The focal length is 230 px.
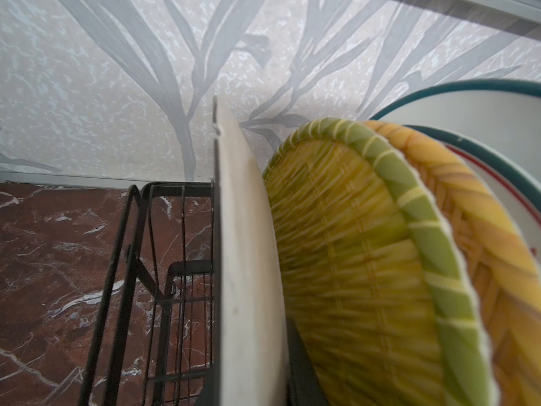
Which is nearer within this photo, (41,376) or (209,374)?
(209,374)

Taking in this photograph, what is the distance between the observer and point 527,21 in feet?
1.040

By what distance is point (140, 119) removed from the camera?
0.374 m

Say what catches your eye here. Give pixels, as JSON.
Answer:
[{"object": "cream plate", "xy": [244, 246]}]

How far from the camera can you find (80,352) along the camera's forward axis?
307 mm

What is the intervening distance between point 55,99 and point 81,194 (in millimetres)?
160

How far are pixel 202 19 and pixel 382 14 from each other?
0.748 feet

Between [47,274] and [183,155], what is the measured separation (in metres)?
0.277

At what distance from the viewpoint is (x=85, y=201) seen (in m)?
0.416

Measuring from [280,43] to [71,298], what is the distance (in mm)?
461

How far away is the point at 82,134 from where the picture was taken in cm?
38.5

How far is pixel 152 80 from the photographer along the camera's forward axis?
0.328 metres

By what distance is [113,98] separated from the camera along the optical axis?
0.342m

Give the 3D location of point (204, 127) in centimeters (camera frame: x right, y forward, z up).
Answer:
(-11.7, 40.0, 12.5)

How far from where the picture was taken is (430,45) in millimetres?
329

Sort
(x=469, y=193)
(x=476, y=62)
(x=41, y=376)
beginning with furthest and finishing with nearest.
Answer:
1. (x=476, y=62)
2. (x=41, y=376)
3. (x=469, y=193)

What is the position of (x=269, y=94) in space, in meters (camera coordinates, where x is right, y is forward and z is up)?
(-0.002, 0.365, 0.163)

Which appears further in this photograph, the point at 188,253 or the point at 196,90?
the point at 188,253
